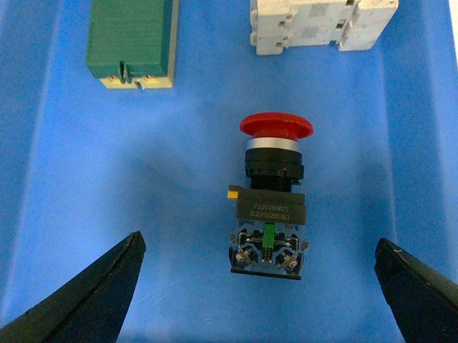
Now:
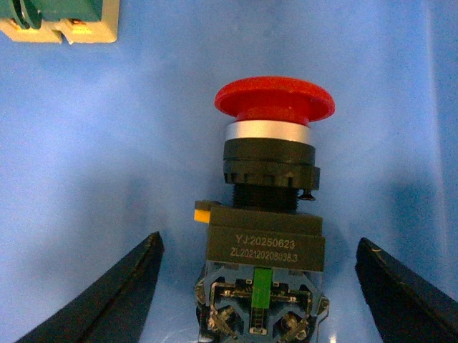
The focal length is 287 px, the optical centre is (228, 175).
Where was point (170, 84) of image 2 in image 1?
[207, 114]
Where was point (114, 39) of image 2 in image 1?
[171, 86]
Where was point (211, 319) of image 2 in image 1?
[239, 254]
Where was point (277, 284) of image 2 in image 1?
[277, 233]
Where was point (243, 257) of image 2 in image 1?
[258, 216]
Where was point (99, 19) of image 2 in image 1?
[166, 75]
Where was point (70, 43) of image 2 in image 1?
[143, 88]
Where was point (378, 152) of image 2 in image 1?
[346, 158]
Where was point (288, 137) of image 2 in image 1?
[284, 147]
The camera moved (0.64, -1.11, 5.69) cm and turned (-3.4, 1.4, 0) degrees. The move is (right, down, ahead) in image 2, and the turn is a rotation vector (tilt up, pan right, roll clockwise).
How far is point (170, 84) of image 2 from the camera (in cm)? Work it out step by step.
Match in image 1: (207, 114)
Lens distortion: small
Without the rotation = (207, 114) rotated by (3.4, -1.4, 0) degrees = (200, 96)
Shift in x = 200 - 170 = 30 px
Pixels from centre = 200 - 228 = -28 px
Depth = (focal length * move right - pixels from centre * move ahead) / shift = (287 * 0.64 - (-28) * 5.69) / 30 = (183.68 - (-159.32)) / 30 = 343 / 30 = 11.4 cm
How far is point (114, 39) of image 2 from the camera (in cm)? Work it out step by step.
Match in image 1: (171, 86)
Lens distortion: small
Without the rotation = (171, 86) rotated by (3.4, -1.4, 0) degrees = (162, 66)
Shift in x = 162 - 114 = 48 px
Pixels from centre = 162 - 228 = -66 px
Depth = (focal length * move right - pixels from centre * move ahead) / shift = (287 * 0.64 - (-66) * 5.69) / 48 = (183.68 - (-375.54)) / 48 = 559.22 / 48 = 11.7 cm
